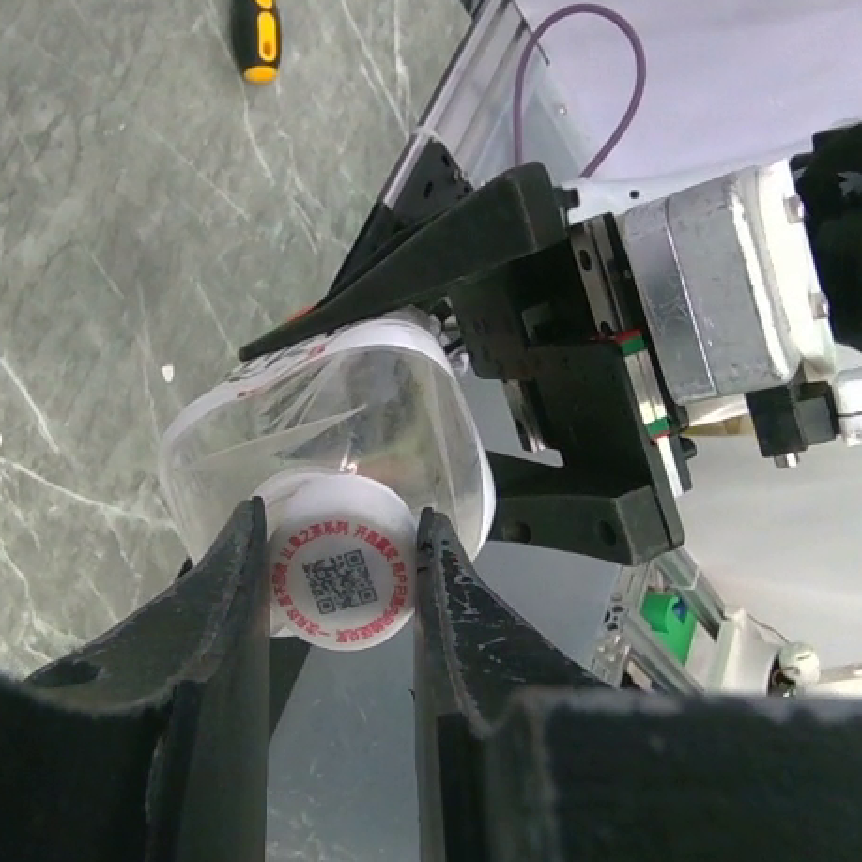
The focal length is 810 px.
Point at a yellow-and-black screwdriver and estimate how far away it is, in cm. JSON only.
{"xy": [256, 17], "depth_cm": 49.6}
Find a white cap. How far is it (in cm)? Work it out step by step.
Location: (340, 549)
Endpoints: (337, 474), (337, 648)
Size in the image = 648 - 474 = 174 px
Actual size ≈ 3.0 cm
Depth = focal length · actual size / size in the image = 810 · 3.0 / 174 = 14.0 cm
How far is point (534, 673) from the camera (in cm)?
7.7
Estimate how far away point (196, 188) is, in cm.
49.5
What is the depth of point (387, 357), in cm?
20.3
